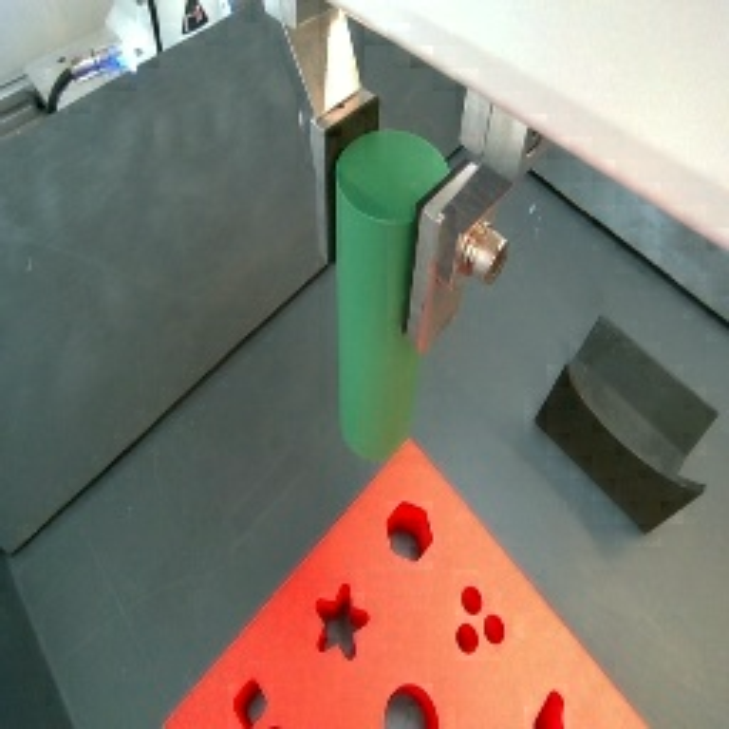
What is the distance between the camera and point [377, 650]? [mm]
298 millimeters

Is it more than 200 millimeters from the camera to point [582, 303]? True or false?
true

How far from the camera would you say point [126, 542] is? [mm]
373 millimeters

Checking: how far is point [485, 439] from my camera right now? [mm]
422 millimeters

Along the viewing direction, how far away is point [468, 647]? [mm]
314 millimeters

